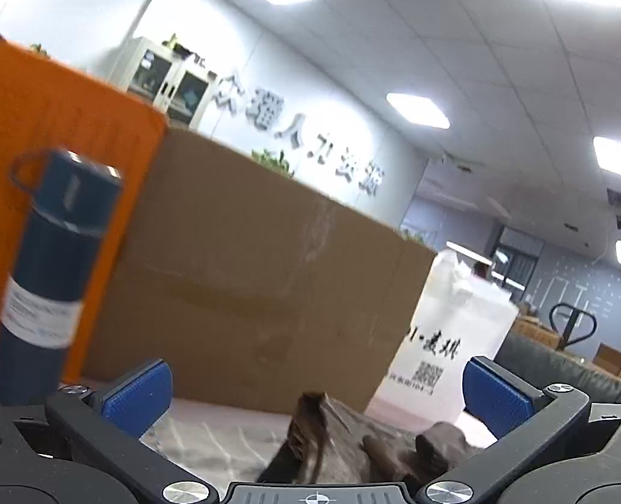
1. Where along the depth axis is the large cardboard box near (258, 290), counting from the camera? I need it in inches. Number only.
19.7
2. What's the distance to the orange board near (17, 199) from the camera position? I need it in inches. Number only.
13.2
3. Which is the more distant of the point at (227, 468) and the white printed bag near (451, 338)?
white printed bag near (451, 338)
4. Depth reading at the dark blue flask near (47, 278)? I need it in inches. Number only.
11.6
5. Find the distance between the dark brown leather-like garment near (366, 449) and the camera. I need it in inches. Number only.
12.4
6. If I'm looking through this camera, how far away is the point at (351, 99)? I need it in inches. Number only.
198.8
